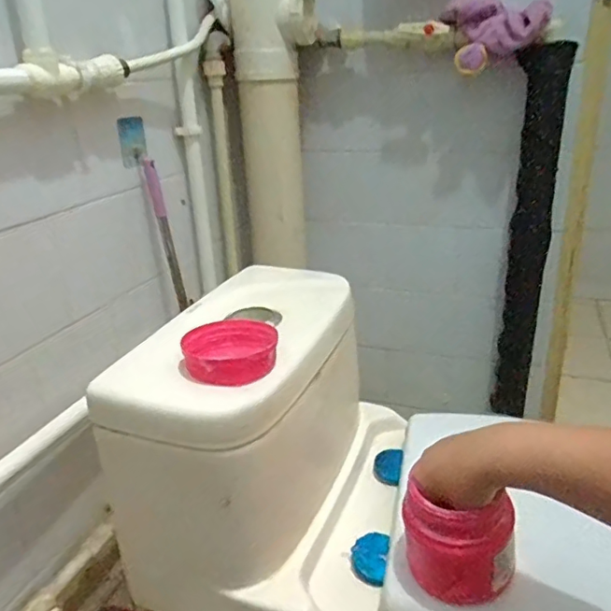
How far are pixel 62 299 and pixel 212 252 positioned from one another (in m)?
0.348

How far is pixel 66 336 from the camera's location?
75.5 centimetres

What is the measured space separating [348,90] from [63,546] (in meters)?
0.932

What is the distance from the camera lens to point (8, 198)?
646mm

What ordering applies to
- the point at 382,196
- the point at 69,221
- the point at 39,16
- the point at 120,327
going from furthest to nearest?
the point at 382,196, the point at 120,327, the point at 69,221, the point at 39,16

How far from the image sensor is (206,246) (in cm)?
102.5

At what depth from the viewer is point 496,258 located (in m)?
1.123

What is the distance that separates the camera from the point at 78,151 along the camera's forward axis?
2.396 feet

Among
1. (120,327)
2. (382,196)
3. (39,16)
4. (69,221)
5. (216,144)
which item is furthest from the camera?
(382,196)

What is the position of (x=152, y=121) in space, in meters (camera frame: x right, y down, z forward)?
(-0.254, -0.306, 0.913)

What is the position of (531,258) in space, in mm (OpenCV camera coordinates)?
(464, -97, 1105)

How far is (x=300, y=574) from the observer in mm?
574

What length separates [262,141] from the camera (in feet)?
3.416

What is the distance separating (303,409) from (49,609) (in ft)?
1.293

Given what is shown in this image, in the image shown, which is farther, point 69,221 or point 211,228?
point 211,228

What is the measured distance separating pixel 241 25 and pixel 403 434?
2.454 ft

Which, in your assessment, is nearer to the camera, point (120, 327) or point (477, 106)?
point (120, 327)

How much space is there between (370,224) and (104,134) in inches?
24.78

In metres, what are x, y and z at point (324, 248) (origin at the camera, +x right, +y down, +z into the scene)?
(0.045, -0.135, 1.274)

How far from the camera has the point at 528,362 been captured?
117.5 centimetres

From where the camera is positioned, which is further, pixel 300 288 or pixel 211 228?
pixel 211 228

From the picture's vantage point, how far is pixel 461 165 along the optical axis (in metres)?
1.090

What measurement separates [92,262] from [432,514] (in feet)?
1.865
